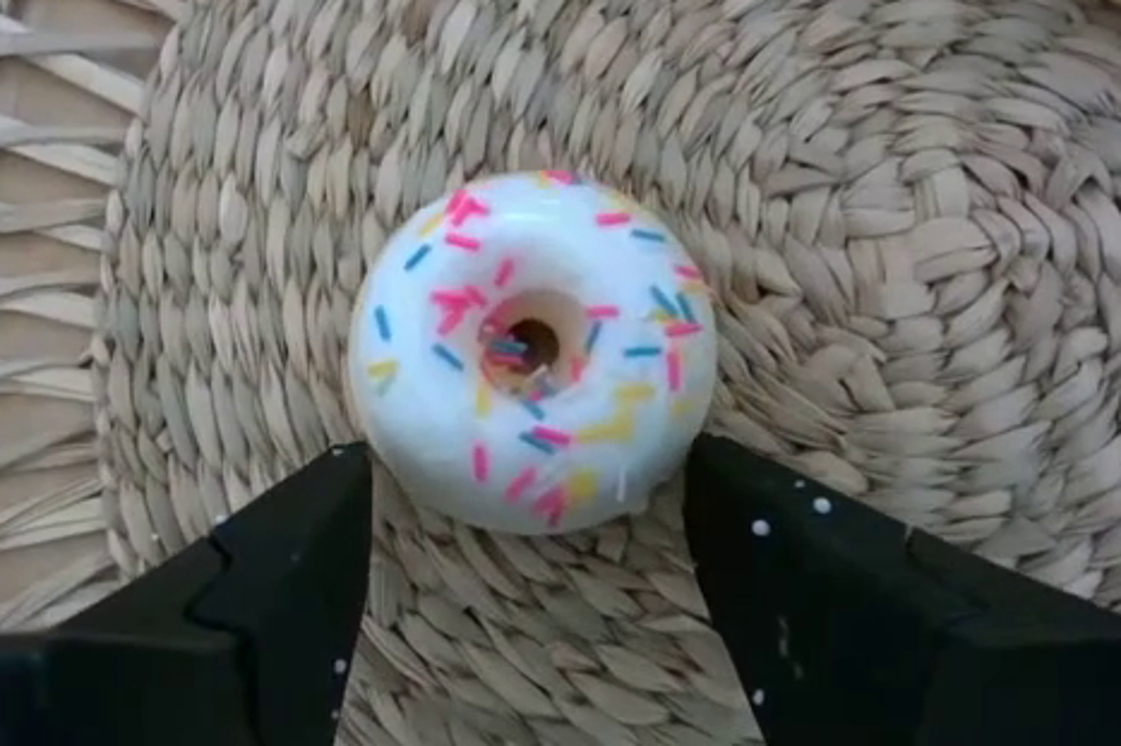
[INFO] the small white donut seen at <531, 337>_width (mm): 45
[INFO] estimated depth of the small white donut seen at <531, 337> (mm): 100
